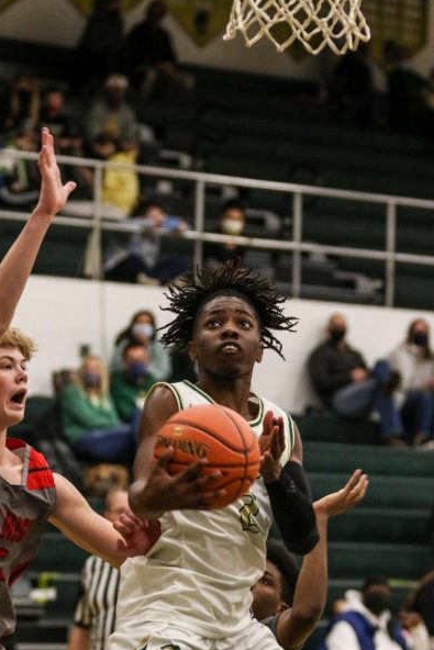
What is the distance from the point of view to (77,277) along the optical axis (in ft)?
45.8

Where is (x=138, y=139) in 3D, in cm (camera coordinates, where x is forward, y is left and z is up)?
(1656, 74, 176)

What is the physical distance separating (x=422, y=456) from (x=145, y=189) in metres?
3.59

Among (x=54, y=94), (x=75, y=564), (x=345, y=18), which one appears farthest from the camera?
(x=54, y=94)

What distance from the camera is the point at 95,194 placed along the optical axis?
46.5ft

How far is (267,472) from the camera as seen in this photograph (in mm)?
5311

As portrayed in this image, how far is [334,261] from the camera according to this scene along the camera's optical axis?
16.8m

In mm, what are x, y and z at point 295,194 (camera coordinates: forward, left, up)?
(15547, -698, 1164)

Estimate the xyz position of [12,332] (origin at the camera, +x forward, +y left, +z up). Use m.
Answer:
(5.57, 0.65, -0.02)

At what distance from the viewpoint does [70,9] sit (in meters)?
18.7

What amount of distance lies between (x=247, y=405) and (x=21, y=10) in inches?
530

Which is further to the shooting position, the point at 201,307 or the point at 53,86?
the point at 53,86

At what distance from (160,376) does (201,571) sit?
7867 millimetres

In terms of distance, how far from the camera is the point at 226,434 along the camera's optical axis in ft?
16.3

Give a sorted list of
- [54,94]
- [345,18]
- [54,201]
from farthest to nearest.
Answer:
1. [54,94]
2. [345,18]
3. [54,201]

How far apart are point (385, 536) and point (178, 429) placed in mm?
8846

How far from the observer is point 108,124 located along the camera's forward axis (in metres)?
16.0

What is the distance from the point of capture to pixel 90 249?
14050 millimetres

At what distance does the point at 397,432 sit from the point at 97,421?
10.4 ft

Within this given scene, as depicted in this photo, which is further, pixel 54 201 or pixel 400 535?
pixel 400 535

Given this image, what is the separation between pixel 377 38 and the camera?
2074 centimetres

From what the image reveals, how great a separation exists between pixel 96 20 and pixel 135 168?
395 centimetres

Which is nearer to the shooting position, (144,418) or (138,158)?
(144,418)
